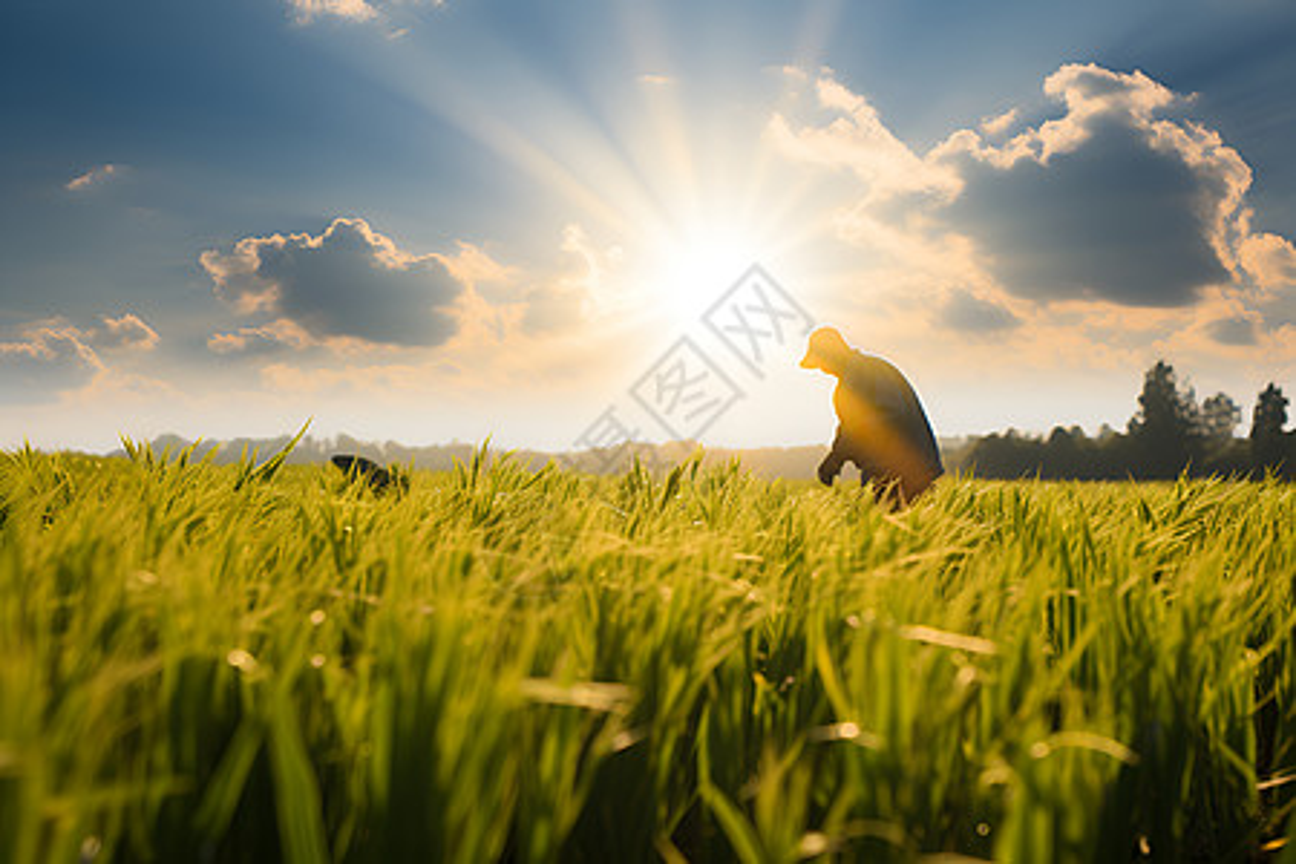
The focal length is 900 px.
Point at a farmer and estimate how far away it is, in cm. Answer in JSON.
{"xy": [874, 421], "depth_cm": 440.9}
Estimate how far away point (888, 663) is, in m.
2.342
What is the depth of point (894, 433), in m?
4.405
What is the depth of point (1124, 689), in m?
2.429
